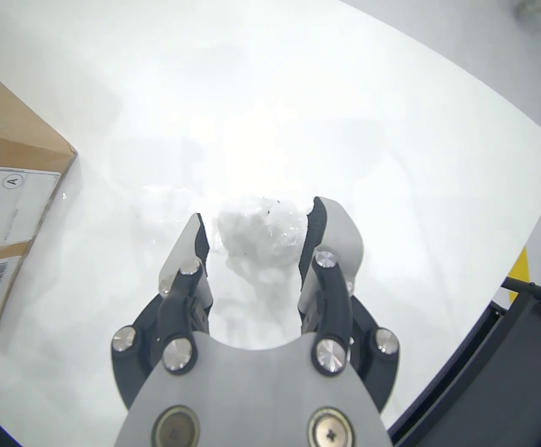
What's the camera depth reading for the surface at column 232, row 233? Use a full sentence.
The surface at column 232, row 233 is at a depth of 149 millimeters.

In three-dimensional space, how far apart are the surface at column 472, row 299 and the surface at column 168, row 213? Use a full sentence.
The Euclidean distance from the surface at column 472, row 299 to the surface at column 168, row 213 measures 237 millimeters.

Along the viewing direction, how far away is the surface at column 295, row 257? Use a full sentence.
In camera coordinates, the surface at column 295, row 257 has a depth of 145 millimeters.

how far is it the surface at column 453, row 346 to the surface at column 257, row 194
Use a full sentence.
Between the surface at column 453, row 346 and the surface at column 257, row 194, the distance is 189 millimeters.

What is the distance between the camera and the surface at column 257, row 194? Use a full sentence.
The depth of the surface at column 257, row 194 is 145 millimeters.

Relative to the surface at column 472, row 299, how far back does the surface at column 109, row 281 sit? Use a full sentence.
The camera's distance to the surface at column 109, row 281 is greater than its distance to the surface at column 472, row 299 by 28 millimeters.

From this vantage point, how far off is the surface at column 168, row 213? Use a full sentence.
From where the picture was taken, the surface at column 168, row 213 is about 153 millimeters away.

